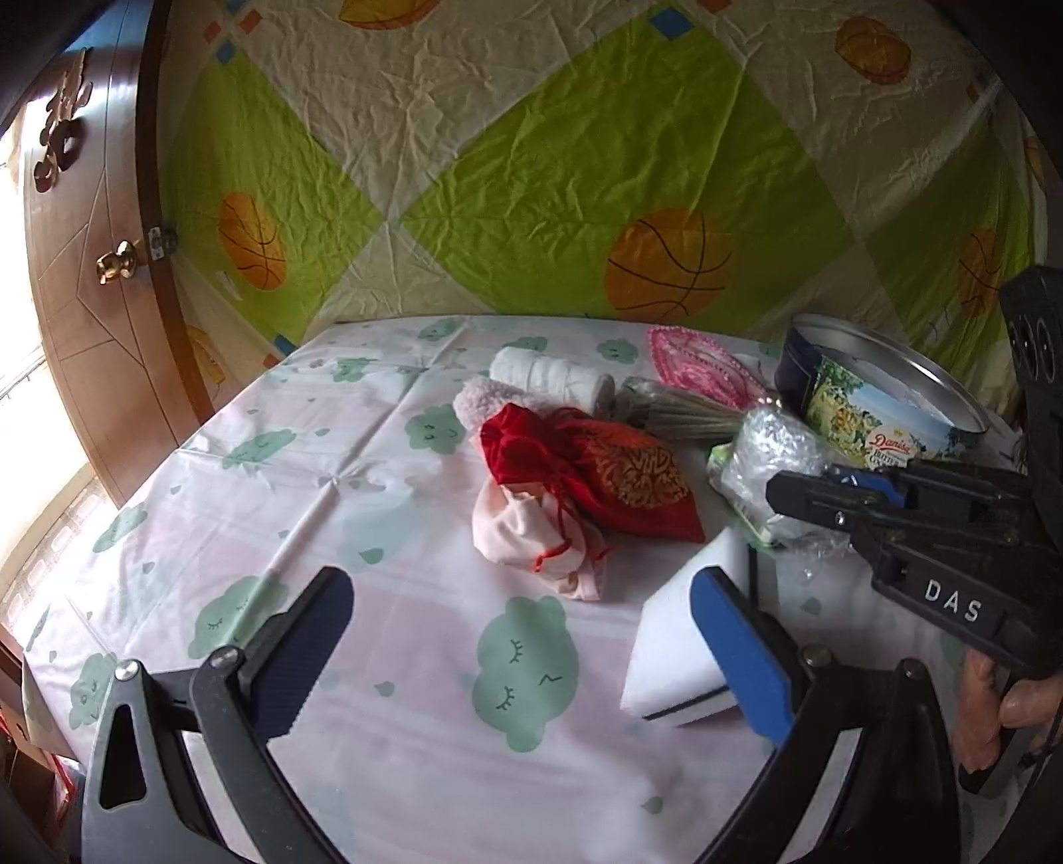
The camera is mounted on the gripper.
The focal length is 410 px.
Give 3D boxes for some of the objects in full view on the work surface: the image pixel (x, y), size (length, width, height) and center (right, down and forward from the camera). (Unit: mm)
light pink drawstring pouch: [526, 527], [67, 35, 46], [3, 45, 182] mm

